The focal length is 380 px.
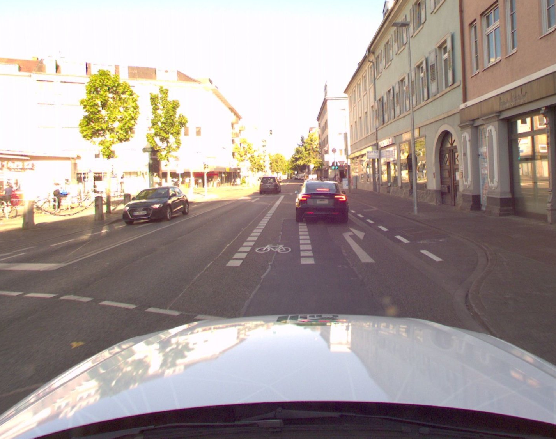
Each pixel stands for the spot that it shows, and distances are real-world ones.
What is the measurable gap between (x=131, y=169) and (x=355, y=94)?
3568 cm

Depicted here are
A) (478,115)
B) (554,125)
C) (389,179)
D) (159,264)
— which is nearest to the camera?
(159,264)

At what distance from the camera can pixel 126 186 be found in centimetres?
5707

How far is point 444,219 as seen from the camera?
37.8 feet

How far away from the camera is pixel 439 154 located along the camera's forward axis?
16.9 metres

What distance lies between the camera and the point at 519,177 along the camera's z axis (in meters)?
11.3

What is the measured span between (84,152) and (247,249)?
176 feet

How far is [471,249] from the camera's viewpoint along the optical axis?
7366 mm

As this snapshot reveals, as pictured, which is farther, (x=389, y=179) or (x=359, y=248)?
(x=389, y=179)

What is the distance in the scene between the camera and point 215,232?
1145 cm

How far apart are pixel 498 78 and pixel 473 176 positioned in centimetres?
357

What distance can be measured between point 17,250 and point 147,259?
593 cm

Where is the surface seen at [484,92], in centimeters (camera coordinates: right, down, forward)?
(700, -421, 1191)

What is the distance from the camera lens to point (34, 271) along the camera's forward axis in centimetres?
771

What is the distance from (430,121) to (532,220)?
27.6 feet

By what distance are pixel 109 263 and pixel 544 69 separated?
11.0 m

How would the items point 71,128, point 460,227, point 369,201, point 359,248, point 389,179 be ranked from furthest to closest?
point 71,128 > point 389,179 > point 369,201 > point 460,227 > point 359,248

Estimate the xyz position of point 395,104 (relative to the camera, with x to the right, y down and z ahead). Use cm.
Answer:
(743, -714, 2265)

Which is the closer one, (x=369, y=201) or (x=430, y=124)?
(x=430, y=124)

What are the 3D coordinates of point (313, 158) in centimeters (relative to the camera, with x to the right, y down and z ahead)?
(727, -1214, 7474)

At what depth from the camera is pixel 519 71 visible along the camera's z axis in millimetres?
9832

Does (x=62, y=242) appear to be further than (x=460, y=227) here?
Yes

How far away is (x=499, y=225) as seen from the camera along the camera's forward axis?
9674 mm
